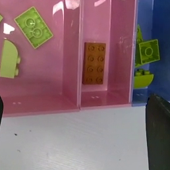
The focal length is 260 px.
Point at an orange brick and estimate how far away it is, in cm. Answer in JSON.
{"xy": [93, 63], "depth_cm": 39.0}
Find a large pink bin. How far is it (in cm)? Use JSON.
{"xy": [47, 70], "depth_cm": 37.9}
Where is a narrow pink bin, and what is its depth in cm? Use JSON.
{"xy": [109, 5], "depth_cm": 39.2}
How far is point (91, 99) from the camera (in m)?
0.363
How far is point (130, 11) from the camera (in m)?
0.340
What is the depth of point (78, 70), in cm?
32.4
